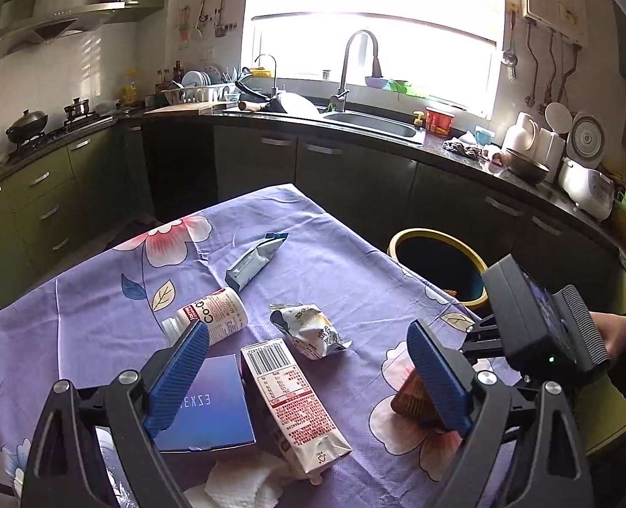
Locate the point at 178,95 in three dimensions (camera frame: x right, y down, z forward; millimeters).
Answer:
(-775, -921, 1202)

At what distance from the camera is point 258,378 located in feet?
0.593

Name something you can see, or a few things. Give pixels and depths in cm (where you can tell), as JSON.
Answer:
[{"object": "crumpled silver snack bag", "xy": [309, 328], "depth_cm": 24.7}, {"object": "white bottle", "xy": [214, 315], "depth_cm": 23.6}, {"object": "crumpled white paper towel", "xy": [240, 492]}, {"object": "dark blue box", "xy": [214, 405], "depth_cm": 15.7}]

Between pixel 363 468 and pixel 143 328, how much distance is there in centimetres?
27.2

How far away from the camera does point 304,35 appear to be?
1.132m

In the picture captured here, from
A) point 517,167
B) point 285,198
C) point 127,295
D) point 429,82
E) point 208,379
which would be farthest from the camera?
point 429,82

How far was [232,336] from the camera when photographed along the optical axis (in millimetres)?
267

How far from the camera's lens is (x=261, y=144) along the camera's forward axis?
0.914 m

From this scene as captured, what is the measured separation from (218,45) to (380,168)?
4.629 ft

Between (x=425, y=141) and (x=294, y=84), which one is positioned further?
(x=294, y=84)

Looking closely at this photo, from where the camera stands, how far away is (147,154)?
48.28 inches

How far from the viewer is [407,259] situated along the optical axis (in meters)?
0.581

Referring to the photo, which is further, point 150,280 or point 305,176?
point 305,176

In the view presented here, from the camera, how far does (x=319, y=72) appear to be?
4.033ft

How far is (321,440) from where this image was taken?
147 millimetres

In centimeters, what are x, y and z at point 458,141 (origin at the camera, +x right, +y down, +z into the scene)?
(56.6, -43.4, 85.4)

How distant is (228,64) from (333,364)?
1753 millimetres

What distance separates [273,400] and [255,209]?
0.339 m
